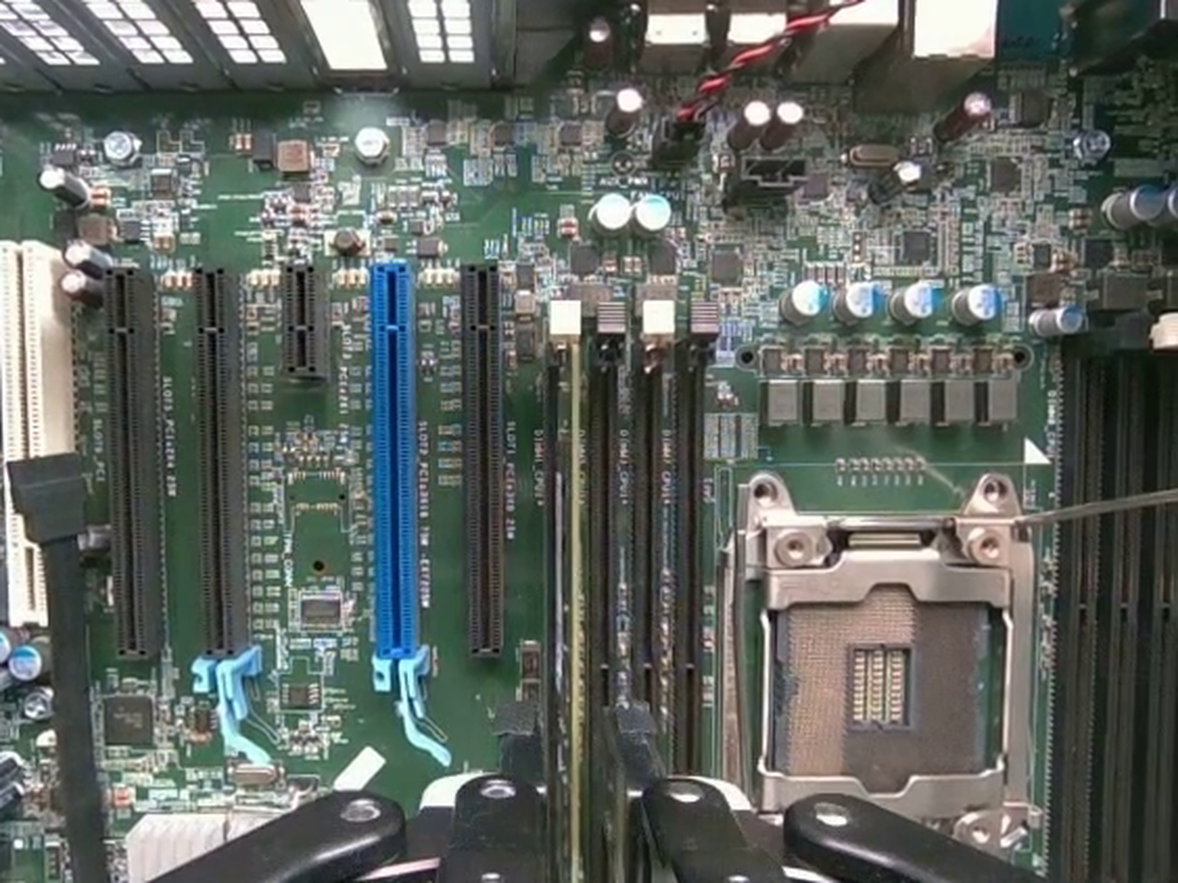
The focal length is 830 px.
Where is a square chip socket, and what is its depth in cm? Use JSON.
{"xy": [882, 654], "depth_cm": 20.0}
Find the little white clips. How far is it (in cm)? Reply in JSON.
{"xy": [567, 320], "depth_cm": 17.7}
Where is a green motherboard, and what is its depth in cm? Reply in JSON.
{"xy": [337, 416], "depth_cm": 19.7}
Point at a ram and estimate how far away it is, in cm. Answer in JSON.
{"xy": [579, 698], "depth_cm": 19.8}
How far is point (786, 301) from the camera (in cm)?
19.2
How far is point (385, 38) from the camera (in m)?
0.170
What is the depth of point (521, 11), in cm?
18.3
